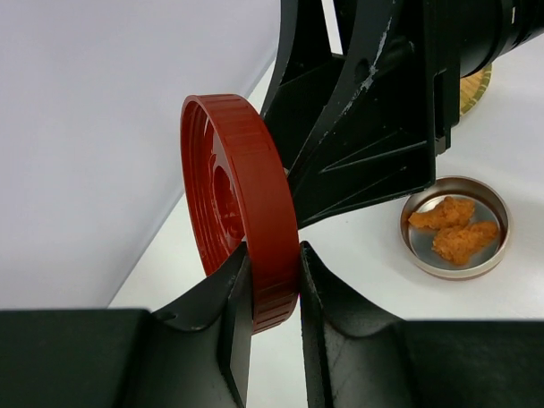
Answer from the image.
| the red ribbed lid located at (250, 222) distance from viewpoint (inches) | 4.7 |
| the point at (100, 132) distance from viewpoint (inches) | 20.9 |
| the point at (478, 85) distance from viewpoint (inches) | 17.8 |
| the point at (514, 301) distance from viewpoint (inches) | 14.6 |
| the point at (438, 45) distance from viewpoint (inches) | 5.2 |
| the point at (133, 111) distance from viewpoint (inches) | 21.7 |
